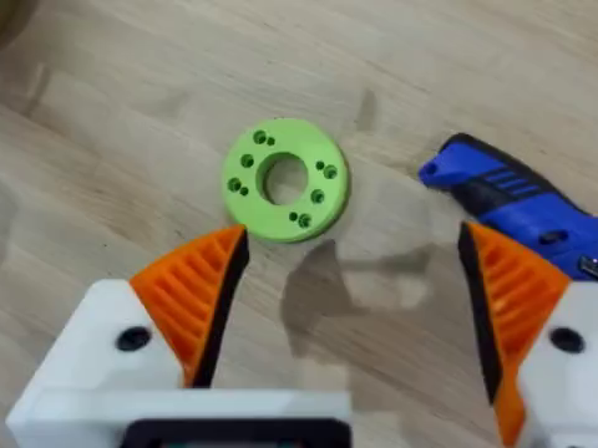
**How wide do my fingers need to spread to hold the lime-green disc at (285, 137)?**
89 mm

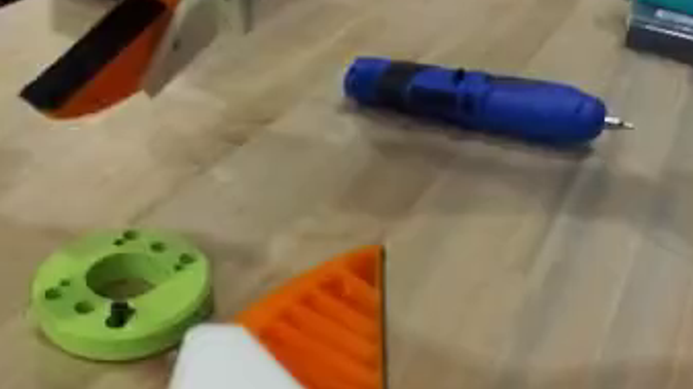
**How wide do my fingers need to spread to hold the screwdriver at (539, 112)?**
42 mm

